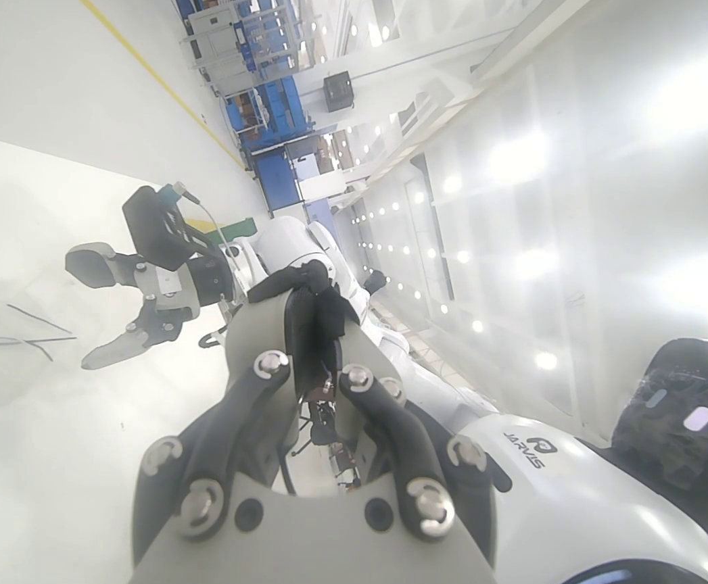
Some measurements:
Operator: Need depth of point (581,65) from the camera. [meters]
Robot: 3.107 m
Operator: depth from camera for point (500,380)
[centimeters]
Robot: 557.8 cm
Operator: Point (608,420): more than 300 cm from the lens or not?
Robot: Yes
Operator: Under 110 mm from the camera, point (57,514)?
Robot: No
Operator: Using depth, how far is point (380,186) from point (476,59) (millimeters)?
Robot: 3315 mm
